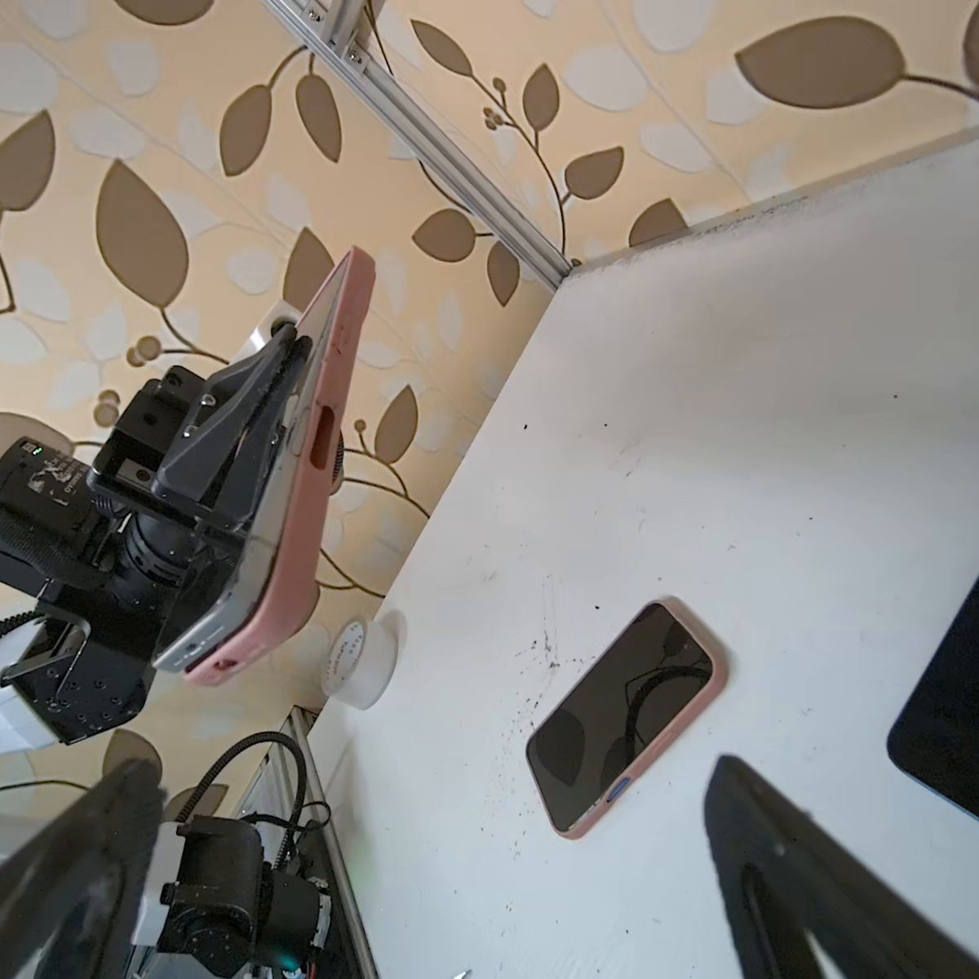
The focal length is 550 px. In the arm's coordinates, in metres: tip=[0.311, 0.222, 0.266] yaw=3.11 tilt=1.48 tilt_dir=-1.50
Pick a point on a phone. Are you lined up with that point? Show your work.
Phone: pixel (204, 631)
Spot straight below the gripper: below the image
Offset right in the image ≈ -0.049 m
Offset up in the image ≈ 0.046 m
Image right, in the arm's axes = (cos(yaw), sin(yaw)) = (cos(3.11), sin(3.11)) = (-1.000, 0.032)
Image up, in the arm's axes = (-sin(yaw), cos(yaw)) = (-0.032, -1.000)
Move = offset right × image right + offset up × image up = -0.049 × (-1.000, 0.032) + 0.046 × (-0.032, -1.000) = (0.048, -0.048) m
Goal = tip + move = (0.311, 0.222) + (0.048, -0.048) = (0.359, 0.174) m
Distance to move = √(0.048² + (-0.048)²) = 0.068 m
Lined up (within 0.02 m)? 0.068 ≥ 0.02, so no
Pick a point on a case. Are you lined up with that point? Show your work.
Case: pixel (336, 374)
Spot straight below the gripper: below the image
Offset right in the image ≈ -0.001 m
Offset up in the image ≈ 0.110 m
Image right, in the arm's axes = (cos(yaw), sin(yaw)) = (cos(3.11), sin(3.11)) = (-1.000, 0.032)
Image up, in the arm's axes = (-sin(yaw), cos(yaw)) = (-0.032, -1.000)
Move = offset right × image right + offset up × image up = -0.001 × (-1.000, 0.032) + 0.110 × (-0.032, -1.000) = (-0.003, -0.110) m
Goal = tip + move = (0.311, 0.222) + (-0.003, -0.110) = (0.308, 0.112) m
Distance to move = √((-0.003)² + (-0.110)²) = 0.110 m
Lined up (within 0.02 m)? 0.110 ≥ 0.02, so no
